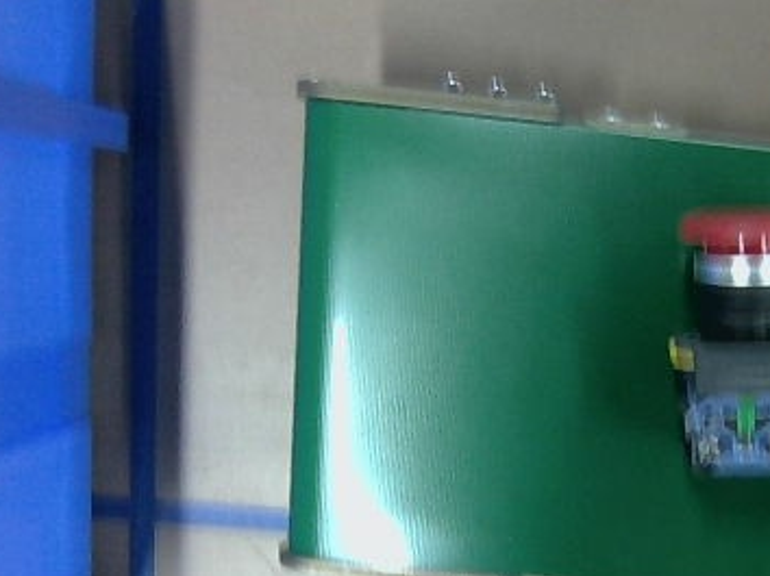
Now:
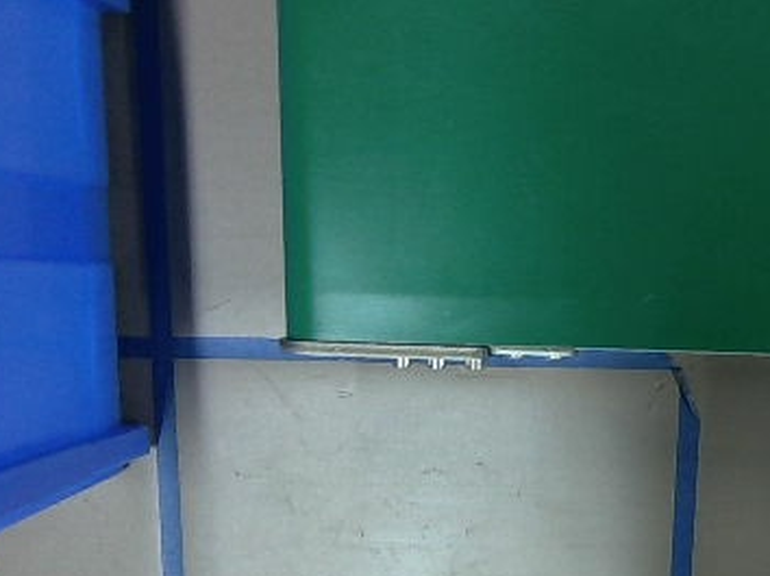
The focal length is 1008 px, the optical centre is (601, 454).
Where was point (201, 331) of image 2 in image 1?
[188, 494]
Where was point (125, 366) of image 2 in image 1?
[98, 528]
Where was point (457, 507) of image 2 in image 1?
out of view
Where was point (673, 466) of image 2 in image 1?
out of view
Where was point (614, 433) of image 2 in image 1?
out of view
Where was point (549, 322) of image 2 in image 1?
[587, 556]
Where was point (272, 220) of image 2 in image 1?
[275, 380]
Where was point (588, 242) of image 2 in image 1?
[638, 471]
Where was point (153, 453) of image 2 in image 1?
out of view
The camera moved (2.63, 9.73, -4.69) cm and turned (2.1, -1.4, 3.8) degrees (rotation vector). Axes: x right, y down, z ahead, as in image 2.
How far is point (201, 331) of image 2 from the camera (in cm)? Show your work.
In image 1: (188, 494)
Lens distortion: small
Corrected for the turn = (188, 494) rotated by (-2.1, 1.4, -3.8) degrees = (220, 557)
Parallax in y = 557 − 331 = 226 px
Pixels from centre = 557 − 454 = 103 px
Depth = (focal length × move down − pixels from centre × move ahead) ÷ parallax = (1008 × 9.73 − 103 × (-4.69)) ÷ 226 = (9807.84 − (-483.07)) ÷ 226 = 10290.91 ÷ 226 = 45.5 cm
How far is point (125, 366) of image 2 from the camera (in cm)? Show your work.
In image 1: (98, 528)
Lens distortion: small
Corrected for the turn = (98, 528) rotated by (-2.1, 1.4, -3.8) degrees = (134, 596)
Parallax in y = 596 − 366 = 230 px
Pixels from centre = 596 − 454 = 142 px
Depth = (focal length × move down − pixels from centre × move ahead) ÷ parallax = (1008 × 9.73 − 142 × (-4.69)) ÷ 230 = (9807.84 − (-665.98)) ÷ 230 = 10473.82 ÷ 230 = 45.5 cm
